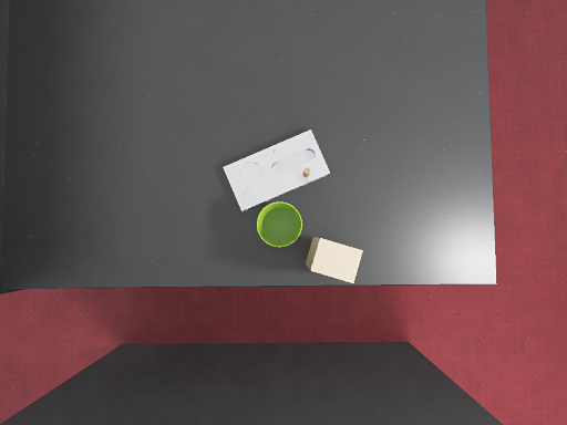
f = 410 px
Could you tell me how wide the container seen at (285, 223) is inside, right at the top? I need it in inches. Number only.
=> 3.1
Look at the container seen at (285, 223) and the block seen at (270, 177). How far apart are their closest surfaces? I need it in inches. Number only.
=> 0.6
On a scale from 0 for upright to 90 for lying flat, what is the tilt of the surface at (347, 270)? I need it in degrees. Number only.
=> 90
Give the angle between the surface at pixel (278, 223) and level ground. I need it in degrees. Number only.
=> 0
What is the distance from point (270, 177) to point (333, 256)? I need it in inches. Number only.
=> 9.3
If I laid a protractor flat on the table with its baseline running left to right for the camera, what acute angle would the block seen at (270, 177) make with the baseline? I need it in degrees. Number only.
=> 23
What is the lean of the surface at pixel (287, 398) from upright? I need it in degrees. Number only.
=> 0
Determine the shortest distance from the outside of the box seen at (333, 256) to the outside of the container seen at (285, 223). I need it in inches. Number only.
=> 1.2
